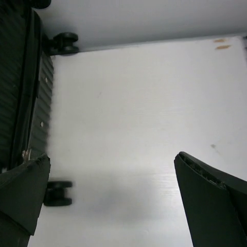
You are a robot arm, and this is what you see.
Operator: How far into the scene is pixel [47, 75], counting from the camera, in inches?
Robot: 17
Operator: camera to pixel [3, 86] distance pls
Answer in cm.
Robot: 27
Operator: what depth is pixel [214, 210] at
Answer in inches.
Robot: 4
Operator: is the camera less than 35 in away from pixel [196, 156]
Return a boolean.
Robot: True
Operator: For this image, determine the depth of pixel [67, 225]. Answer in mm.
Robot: 368
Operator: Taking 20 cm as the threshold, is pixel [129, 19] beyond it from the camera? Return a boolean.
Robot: True
